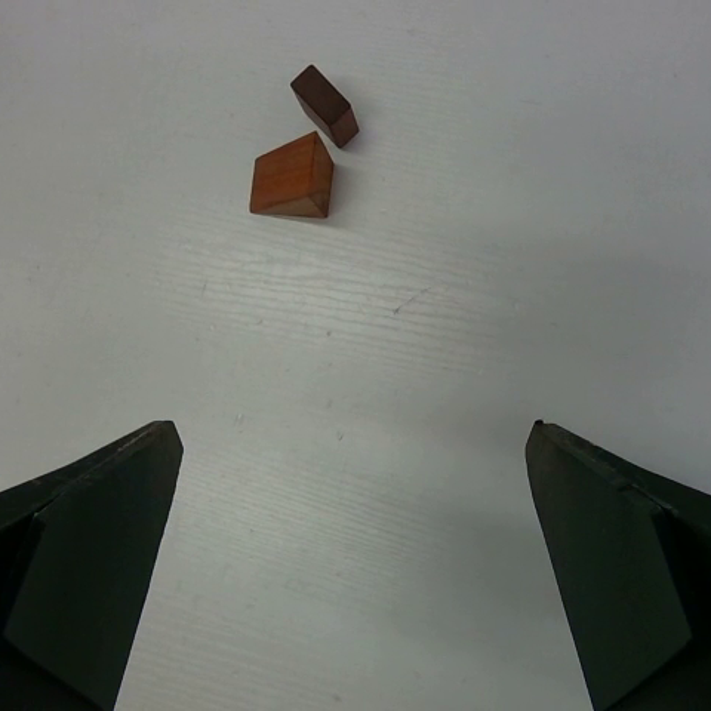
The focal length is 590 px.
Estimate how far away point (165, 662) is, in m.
0.300
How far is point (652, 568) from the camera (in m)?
0.085
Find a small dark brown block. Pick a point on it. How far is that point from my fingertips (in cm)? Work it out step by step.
Where the fingertips would meet: pixel (349, 435), depth ≈ 14.9 cm
Small dark brown block: pixel (322, 102), depth ≈ 26.7 cm
Ahead = object depth − fingertip depth = 26.7 − 14.9 = 11.8 cm
Right of the fingertips ≈ -1.2 cm
Down from the fingertips ≈ -13.6 cm
Total distance = √(ahead² + right² + down²) = √(11.8² + (-1.2)² + (-13.6)²) = 18.0 cm
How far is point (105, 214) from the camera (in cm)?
31.5
